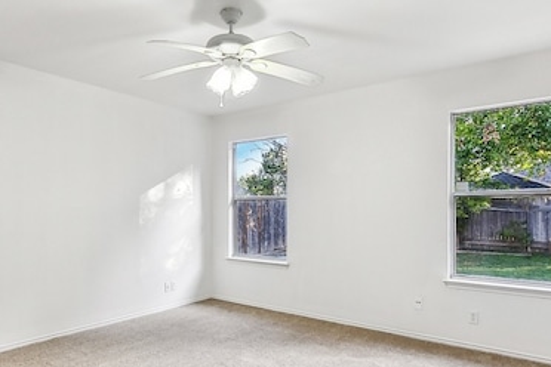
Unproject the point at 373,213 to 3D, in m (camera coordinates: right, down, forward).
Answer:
(0.98, 0.32, 4.53)

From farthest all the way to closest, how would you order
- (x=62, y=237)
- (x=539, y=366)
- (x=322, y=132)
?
(x=322, y=132) → (x=62, y=237) → (x=539, y=366)

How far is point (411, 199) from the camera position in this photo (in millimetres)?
4310

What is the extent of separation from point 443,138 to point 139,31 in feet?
8.98

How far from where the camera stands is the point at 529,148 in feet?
12.6

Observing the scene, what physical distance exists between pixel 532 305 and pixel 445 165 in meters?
1.36

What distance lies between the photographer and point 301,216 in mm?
5078

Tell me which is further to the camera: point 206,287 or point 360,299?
point 206,287

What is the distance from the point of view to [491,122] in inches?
158

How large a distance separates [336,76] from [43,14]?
2501 millimetres

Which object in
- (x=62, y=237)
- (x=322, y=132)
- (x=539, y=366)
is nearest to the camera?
(x=539, y=366)

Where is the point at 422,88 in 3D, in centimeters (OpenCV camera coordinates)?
(135, -86, 431)

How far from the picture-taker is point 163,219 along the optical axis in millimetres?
5176

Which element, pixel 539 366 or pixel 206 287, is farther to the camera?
pixel 206 287

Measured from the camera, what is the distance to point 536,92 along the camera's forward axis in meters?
3.76

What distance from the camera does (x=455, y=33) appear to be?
335cm

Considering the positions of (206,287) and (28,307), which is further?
(206,287)

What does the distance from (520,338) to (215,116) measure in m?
4.14

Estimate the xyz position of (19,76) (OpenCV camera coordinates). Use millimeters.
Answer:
(-2240, -930, 3867)

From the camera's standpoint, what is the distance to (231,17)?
2853mm

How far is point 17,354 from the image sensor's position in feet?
11.5

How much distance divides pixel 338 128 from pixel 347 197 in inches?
29.4

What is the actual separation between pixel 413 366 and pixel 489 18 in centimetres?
254
